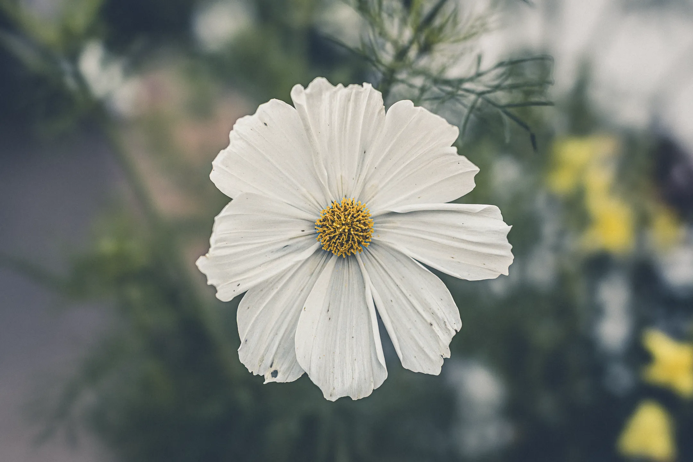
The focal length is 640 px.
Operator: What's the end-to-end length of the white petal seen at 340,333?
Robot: Approximately 0.031 metres.
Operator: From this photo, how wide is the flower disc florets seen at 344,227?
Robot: Best guess: 0.013 metres.
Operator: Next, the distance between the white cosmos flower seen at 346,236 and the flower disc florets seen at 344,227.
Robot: About 0.002 metres, straight-line.
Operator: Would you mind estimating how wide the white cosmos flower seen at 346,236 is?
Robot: 0.068 metres or so.
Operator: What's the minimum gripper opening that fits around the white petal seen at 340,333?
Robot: 0.018 metres, roughly.
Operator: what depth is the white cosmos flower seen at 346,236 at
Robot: About 0.146 metres.
